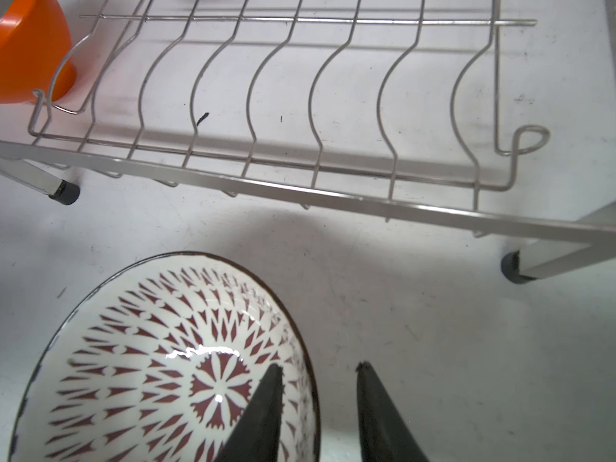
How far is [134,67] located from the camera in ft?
0.74

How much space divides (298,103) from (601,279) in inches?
7.79

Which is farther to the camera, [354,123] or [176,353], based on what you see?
[354,123]

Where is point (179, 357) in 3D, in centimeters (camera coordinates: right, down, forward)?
(-6.7, 6.2, 13.9)

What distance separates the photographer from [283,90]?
18.5 centimetres

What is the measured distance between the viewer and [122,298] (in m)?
0.12

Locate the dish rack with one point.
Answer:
[350, 200]

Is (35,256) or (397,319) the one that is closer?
(397,319)

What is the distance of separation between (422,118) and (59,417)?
22.7 centimetres

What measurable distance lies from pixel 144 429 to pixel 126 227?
0.12 meters

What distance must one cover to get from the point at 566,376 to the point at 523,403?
24 millimetres

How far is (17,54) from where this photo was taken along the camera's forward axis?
0.19m

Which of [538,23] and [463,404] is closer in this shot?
[463,404]

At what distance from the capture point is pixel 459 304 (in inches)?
5.37

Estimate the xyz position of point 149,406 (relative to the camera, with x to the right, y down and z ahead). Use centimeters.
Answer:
(-7.7, 8.0, 13.1)

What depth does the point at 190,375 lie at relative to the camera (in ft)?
0.46

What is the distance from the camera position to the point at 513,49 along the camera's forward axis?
0.17 meters

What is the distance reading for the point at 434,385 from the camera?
12.9cm
